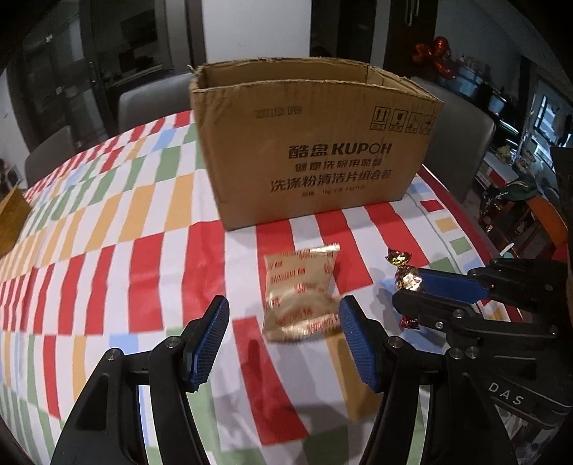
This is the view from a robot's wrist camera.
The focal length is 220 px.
How far does the camera sit from the tan snack packet located at column 301, row 293? A rough figure will do.
15 cm.

What distance is there between the open cardboard box located at column 315, row 150 and point column 269, row 417? A rough figure will do.
21 cm.

the depth at the open cardboard box located at column 315, row 150? A rough figure will do.
17 cm.

Please determine whether point column 170, row 109 is closer to the camera than point column 301, row 137. Yes or no?
No.

Am I right that point column 285, row 356 is closer to the camera than point column 229, row 113, or not? Yes or no?
No.

How do point column 249, row 86 and point column 313, row 123 compare, which is closer to the camera?
Point column 249, row 86.

